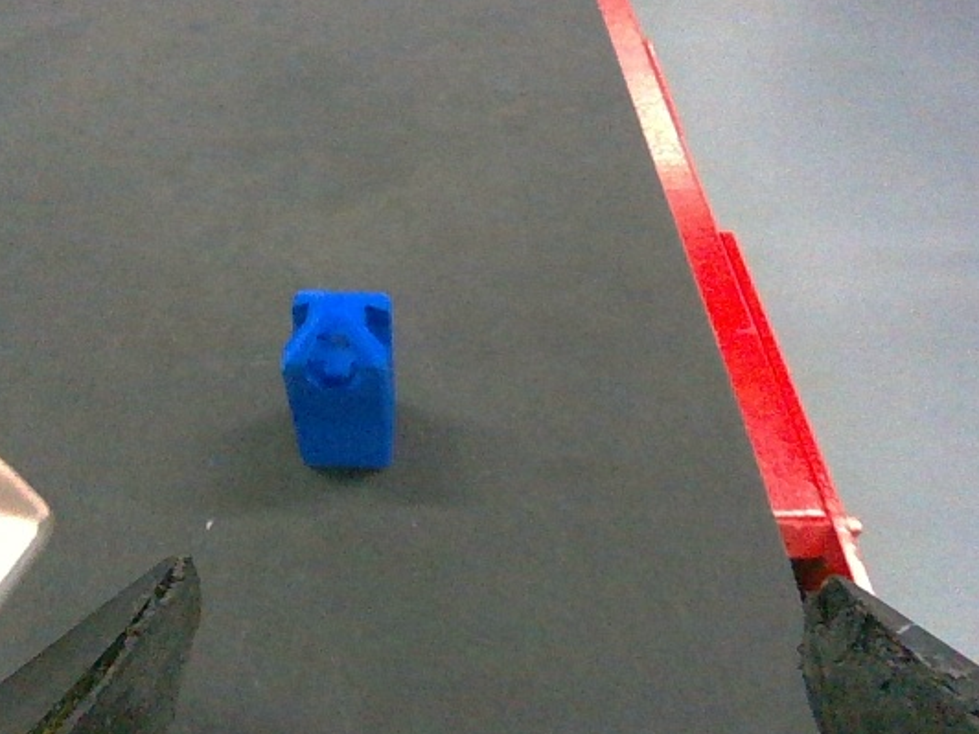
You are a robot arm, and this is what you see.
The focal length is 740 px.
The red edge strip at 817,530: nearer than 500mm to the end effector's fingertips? yep
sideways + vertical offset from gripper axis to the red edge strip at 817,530 right 174mm, down 155mm
